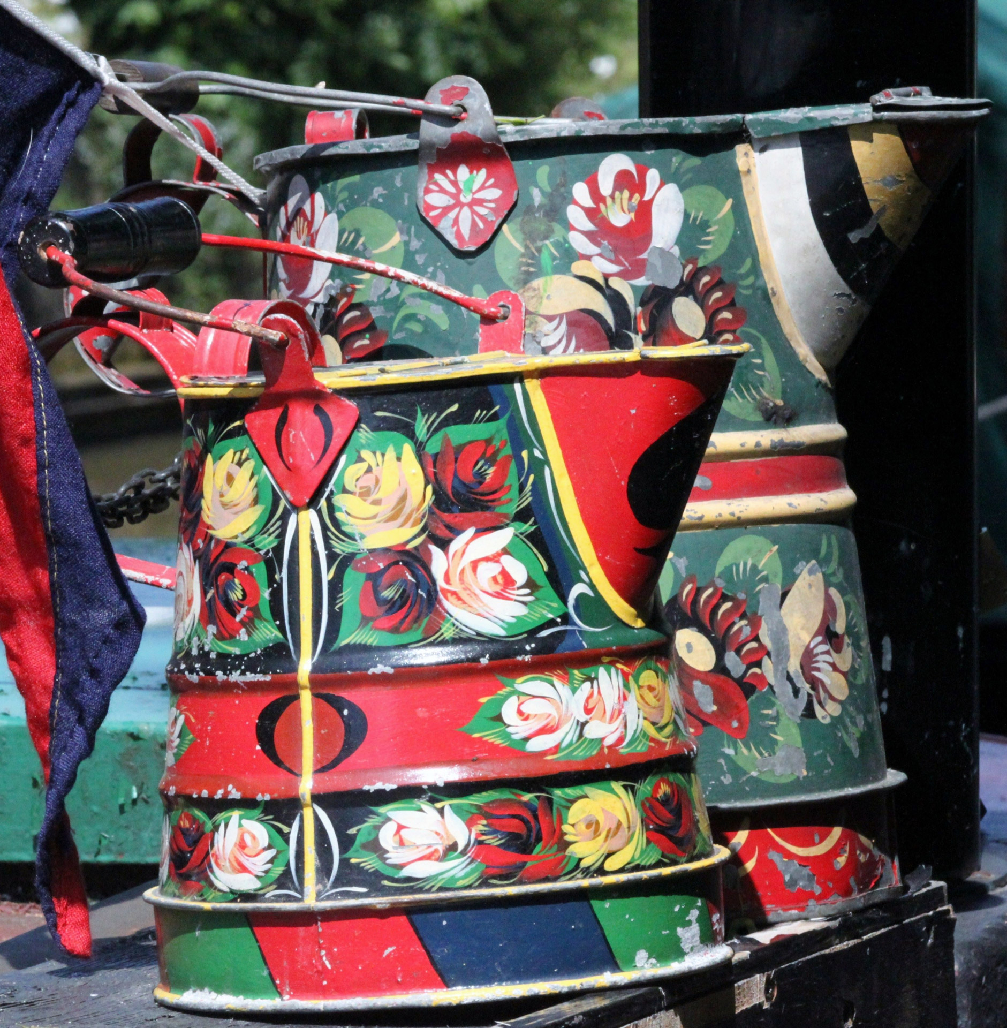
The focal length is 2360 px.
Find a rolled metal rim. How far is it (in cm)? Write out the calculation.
Position in the image: (632, 128)
Endpoints: (257, 158), (986, 107)
Span in pixels = √((986 - 257)² + (158 - 107)²) = 731 px
Actual span ≈ 32.9 cm
Distance from the camera = focal length · actual span / span in pixels = 2360 · 32.9 / 731 = 106.2 cm
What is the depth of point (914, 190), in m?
1.078
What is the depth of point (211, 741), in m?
0.952
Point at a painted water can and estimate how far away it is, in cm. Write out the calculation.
Position in the image: (775, 428)
Endpoints: (565, 126), (898, 884)
Span in pixels = √((898 - 565)² + (884 - 126)²) = 828 px
Actual span ≈ 37.9 cm
Distance from the camera = focal length · actual span / span in pixels = 2360 · 37.9 / 828 = 108.0 cm
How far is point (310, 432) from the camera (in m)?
0.932
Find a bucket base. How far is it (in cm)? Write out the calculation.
Position in the image: (442, 997)
Endpoints: (158, 1002), (729, 960)
Span in pixels = √((729 - 158)² + (1002 - 960)²) = 573 px
Actual span ≈ 22.5 cm
Distance from the camera = focal length · actual span / span in pixels = 2360 · 22.5 / 573 = 92.7 cm
